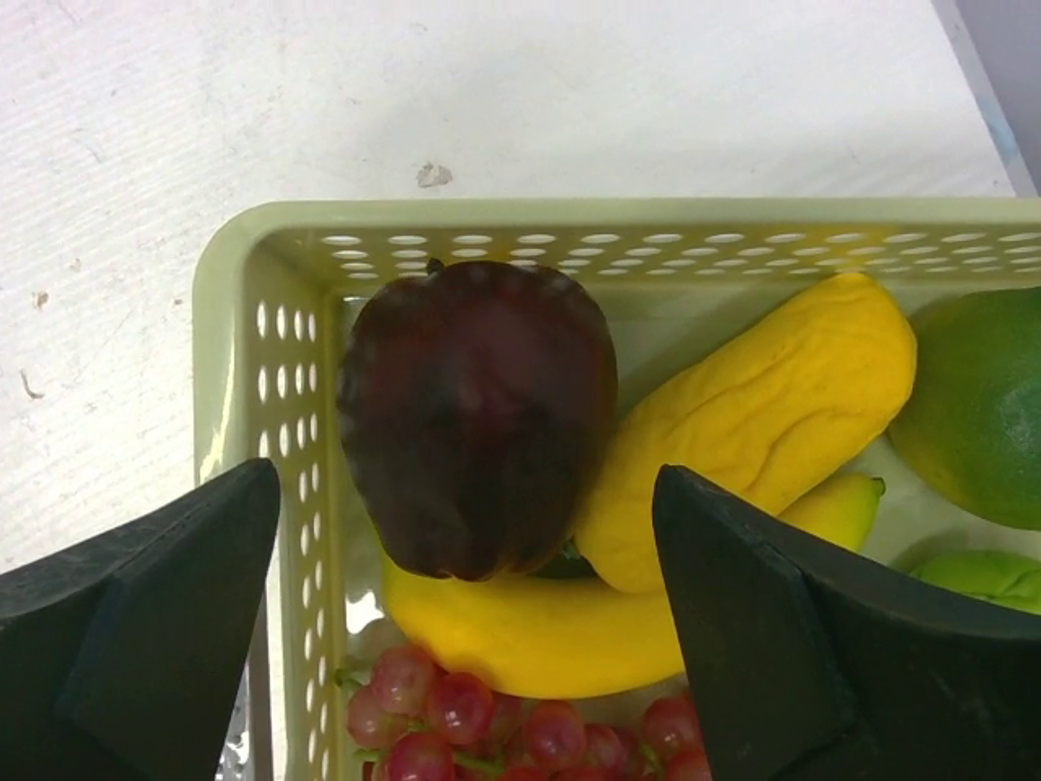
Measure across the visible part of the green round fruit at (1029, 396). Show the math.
True size: about 6.8 cm
Opposite edges: (1029, 288), (1029, 529)
Size in pixels = 529 - 288 = 241 px
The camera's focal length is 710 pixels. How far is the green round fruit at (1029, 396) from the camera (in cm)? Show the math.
Depth = focal length * true size / size in pixels = 710 * 6.8 / 241 = 20.0 cm
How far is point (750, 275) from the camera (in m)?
0.216
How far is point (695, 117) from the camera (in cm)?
23.3
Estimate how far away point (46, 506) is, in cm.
22.6
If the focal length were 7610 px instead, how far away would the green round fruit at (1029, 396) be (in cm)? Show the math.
Depth = focal length * true size / size in pixels = 7610 * 6.8 / 241 = 214.7 cm
